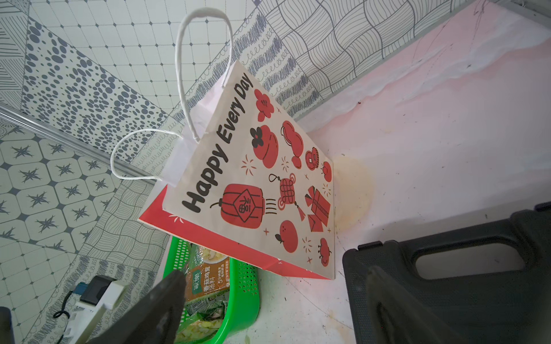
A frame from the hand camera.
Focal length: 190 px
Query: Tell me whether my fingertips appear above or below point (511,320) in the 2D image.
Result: above
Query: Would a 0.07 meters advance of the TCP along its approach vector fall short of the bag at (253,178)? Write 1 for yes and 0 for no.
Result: 1
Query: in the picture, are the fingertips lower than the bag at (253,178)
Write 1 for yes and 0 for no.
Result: 1
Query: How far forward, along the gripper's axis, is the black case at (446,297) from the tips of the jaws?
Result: 4 centimeters
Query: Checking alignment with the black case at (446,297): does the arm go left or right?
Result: right
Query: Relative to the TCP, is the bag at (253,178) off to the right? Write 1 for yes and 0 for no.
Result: 0
